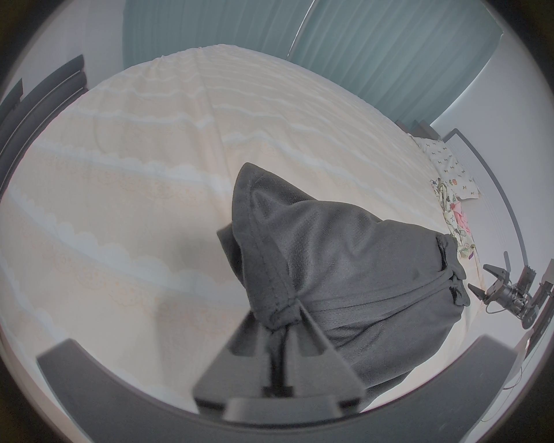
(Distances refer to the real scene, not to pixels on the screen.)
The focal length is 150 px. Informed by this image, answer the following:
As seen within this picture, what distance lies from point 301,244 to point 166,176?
0.122 meters

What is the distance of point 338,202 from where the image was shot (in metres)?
0.148

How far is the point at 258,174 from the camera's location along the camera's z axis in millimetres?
122

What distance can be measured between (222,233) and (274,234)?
0.123 feet

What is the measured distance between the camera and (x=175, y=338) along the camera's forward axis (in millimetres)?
62

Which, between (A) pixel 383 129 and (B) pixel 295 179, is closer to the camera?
(B) pixel 295 179

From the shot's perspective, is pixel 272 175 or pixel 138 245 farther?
pixel 272 175

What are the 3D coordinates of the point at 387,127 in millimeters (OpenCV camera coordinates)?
(566, -484, 578)

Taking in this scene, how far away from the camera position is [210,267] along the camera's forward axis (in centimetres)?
8.8

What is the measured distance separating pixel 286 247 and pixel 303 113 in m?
0.258

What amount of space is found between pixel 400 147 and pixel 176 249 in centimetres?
78.7

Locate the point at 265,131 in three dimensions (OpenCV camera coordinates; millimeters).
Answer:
(-15, -112, 170)

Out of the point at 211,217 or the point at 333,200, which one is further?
the point at 333,200

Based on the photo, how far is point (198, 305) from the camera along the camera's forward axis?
7.6 cm

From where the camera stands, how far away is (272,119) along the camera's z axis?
191 mm

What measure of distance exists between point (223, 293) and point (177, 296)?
0.092 feet

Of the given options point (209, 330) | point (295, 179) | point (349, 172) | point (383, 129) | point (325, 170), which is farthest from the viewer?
point (383, 129)

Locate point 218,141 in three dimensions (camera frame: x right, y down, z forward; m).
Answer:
(-0.060, -0.082, 0.137)

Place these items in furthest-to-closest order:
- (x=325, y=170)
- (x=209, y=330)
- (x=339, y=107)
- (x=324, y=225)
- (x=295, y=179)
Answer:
(x=339, y=107)
(x=325, y=170)
(x=295, y=179)
(x=324, y=225)
(x=209, y=330)

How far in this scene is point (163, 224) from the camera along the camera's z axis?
0.088 m

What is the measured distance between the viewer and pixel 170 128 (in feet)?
0.419

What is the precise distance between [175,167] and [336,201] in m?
0.160

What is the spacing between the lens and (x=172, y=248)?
3.33 inches
